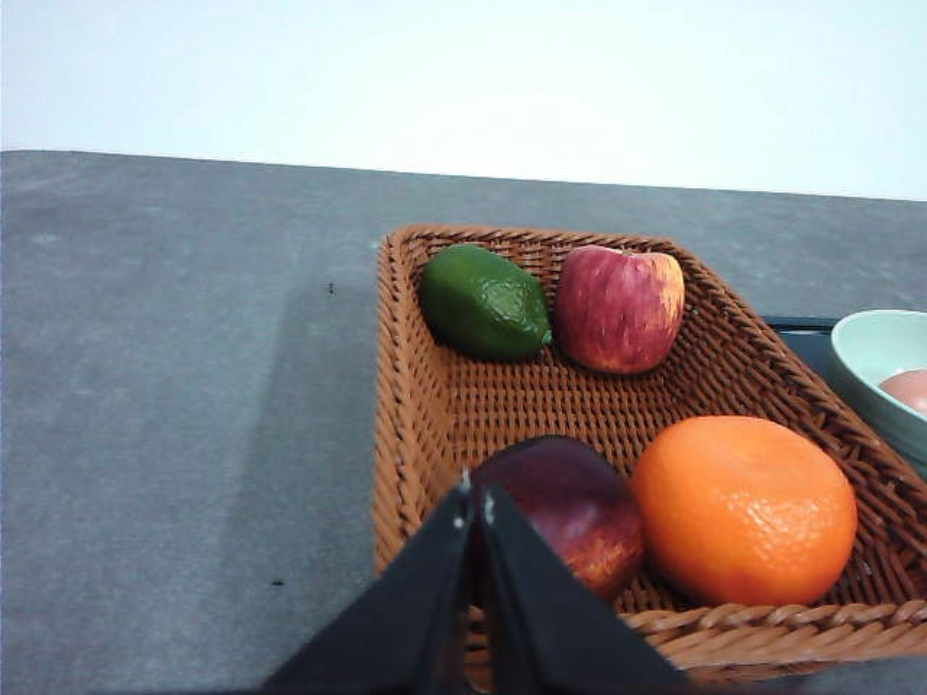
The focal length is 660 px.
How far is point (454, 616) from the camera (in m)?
0.091
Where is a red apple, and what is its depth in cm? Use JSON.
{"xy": [619, 307], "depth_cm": 33.9}
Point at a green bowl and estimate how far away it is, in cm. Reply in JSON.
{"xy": [887, 355], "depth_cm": 37.7}
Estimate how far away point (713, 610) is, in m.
0.182
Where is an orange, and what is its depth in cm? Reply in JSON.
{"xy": [742, 507], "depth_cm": 21.5}
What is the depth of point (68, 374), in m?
0.346
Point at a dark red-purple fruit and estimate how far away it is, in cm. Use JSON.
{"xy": [568, 510], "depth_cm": 20.5}
